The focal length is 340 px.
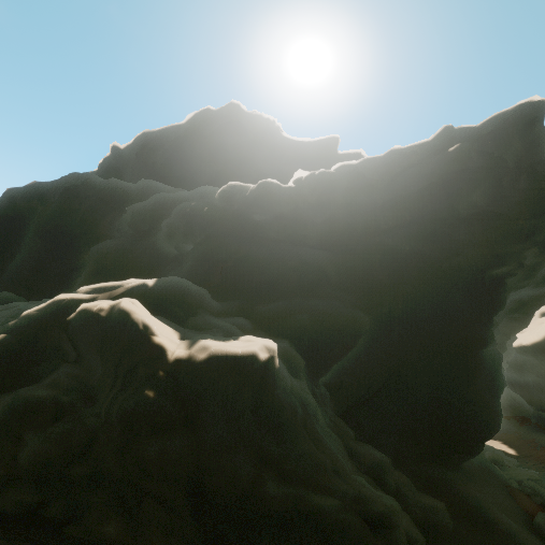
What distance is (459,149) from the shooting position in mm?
15674

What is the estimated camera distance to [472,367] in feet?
44.9

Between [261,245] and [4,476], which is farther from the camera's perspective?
[261,245]

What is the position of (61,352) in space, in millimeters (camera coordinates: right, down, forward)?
(-6212, 2312, 9809)

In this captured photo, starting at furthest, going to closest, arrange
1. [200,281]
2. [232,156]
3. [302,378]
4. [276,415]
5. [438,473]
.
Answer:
[232,156] → [200,281] → [438,473] → [302,378] → [276,415]

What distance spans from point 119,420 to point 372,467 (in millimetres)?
7388

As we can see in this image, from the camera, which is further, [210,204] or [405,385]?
[210,204]

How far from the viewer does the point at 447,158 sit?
15930 millimetres

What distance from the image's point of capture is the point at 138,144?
48846 mm

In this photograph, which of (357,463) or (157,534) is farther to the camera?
(357,463)

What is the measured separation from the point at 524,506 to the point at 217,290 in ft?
43.7

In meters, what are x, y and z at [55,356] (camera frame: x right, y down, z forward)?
(-6.33, 2.41, 9.69)

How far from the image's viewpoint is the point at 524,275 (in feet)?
53.4

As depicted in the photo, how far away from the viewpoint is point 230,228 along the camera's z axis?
57.0 feet

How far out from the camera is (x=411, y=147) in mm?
18504

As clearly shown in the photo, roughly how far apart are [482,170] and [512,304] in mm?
7558

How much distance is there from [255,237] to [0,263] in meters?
23.2

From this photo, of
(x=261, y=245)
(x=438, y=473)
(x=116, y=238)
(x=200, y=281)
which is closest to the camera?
(x=438, y=473)

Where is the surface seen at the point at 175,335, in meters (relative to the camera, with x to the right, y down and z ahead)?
(-2.59, 1.64, 9.05)

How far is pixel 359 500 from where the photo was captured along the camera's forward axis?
818 centimetres

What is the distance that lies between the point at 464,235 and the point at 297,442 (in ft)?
40.8

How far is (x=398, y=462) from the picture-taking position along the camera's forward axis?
1228cm

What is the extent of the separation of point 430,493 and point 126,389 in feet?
33.3
